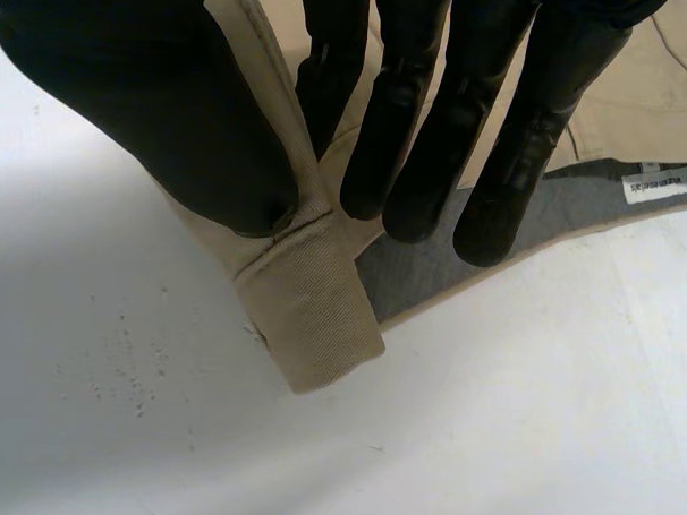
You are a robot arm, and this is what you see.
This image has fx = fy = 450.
Operator: Camera distance of the white table at column 497, row 439?
Robot: 188 mm
Operator: distance from camera to the small white label at column 656, row 186?
Robot: 275 mm
Operator: Estimate the true distance between the white table at column 497, row 439 and the small white label at column 656, row 186.
Robot: 199 mm
Operator: How far is the point at column 549, row 195 from me, looking through this camera?
Robot: 233 mm
Operator: What's the camera's distance to the point at column 622, row 143?
Robot: 237 mm
Operator: Which is farther out, the point at column 248, row 412 or the point at column 672, row 300?
Robot: the point at column 672, row 300
Operator: Depth to the point at column 49, row 322, please.
Robot: 140 mm
Operator: If I'm looking through this camera, how far away is the point at column 94, row 247?
Robot: 148 mm
